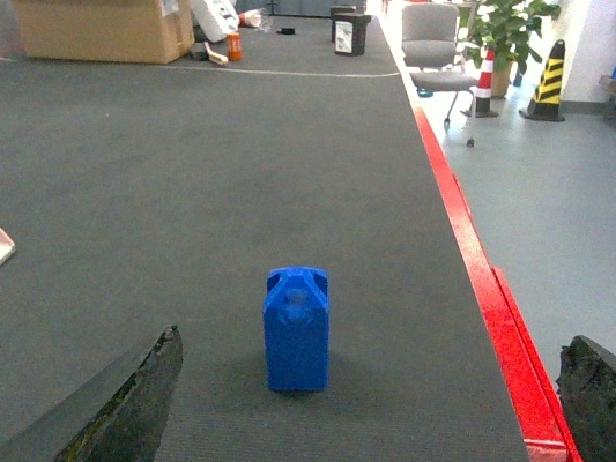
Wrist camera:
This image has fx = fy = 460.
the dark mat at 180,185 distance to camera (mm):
693
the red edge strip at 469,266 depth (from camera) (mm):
504
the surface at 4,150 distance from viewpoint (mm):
806
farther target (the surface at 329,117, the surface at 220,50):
surface at 220,50
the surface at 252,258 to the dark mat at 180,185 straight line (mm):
238
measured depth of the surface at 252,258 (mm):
516
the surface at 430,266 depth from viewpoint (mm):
504
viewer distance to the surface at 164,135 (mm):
889
